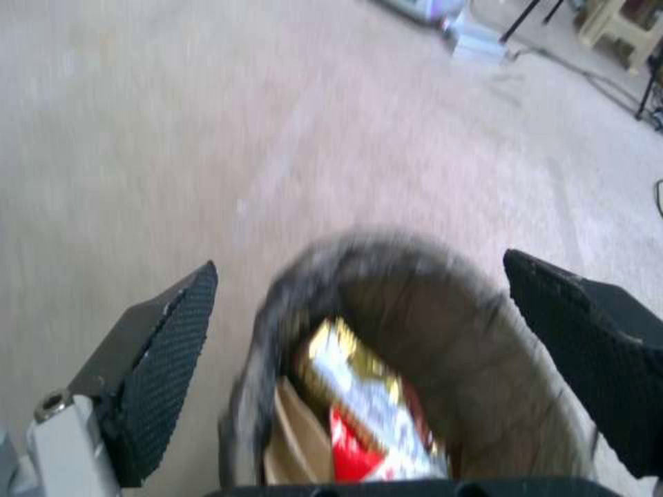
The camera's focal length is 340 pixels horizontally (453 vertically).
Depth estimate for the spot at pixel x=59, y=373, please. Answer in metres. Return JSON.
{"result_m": 0.289}
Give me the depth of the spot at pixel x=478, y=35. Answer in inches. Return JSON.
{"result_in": 37.2}
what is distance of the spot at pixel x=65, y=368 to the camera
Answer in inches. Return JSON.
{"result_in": 11.4}
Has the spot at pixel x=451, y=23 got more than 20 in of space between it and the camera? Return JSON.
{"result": true}
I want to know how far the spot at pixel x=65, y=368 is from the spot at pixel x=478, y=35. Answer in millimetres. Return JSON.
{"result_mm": 1058}
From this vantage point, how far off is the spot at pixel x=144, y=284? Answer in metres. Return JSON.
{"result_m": 0.340}
